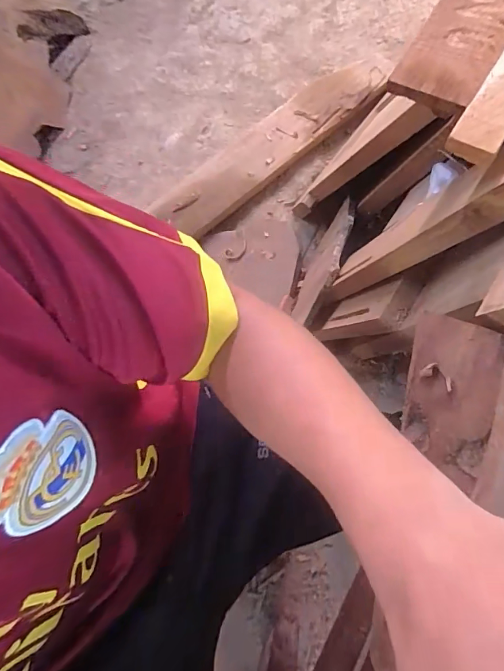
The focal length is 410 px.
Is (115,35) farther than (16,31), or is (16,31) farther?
(115,35)

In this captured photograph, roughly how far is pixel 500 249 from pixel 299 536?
392 millimetres

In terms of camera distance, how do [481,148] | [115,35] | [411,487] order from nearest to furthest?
[411,487] < [481,148] < [115,35]

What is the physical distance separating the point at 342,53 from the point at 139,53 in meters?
0.67

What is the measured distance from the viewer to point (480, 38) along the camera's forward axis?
0.35 meters

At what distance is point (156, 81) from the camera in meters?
1.26

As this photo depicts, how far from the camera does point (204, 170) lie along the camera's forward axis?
1153 mm

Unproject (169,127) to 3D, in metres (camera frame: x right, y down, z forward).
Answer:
(-0.245, -0.646, 1.230)

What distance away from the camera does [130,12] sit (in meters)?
1.36

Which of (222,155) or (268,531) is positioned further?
(222,155)

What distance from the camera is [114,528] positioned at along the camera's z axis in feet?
1.30

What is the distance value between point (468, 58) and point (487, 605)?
0.44 metres

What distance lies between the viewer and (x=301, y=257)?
3.534 ft

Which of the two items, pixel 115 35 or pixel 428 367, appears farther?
pixel 115 35

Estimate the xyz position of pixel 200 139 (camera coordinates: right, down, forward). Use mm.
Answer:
(-145, -594, 1190)

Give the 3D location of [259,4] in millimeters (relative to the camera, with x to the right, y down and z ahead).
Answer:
(23, -1155, 1271)

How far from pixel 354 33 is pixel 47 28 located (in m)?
0.98

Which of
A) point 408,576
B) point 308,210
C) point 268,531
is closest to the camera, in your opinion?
point 408,576

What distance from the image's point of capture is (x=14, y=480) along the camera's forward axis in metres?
0.21

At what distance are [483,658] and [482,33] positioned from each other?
19.48 inches

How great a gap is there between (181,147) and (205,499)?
1.04 meters

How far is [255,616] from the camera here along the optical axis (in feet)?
3.26

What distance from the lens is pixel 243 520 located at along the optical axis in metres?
0.50
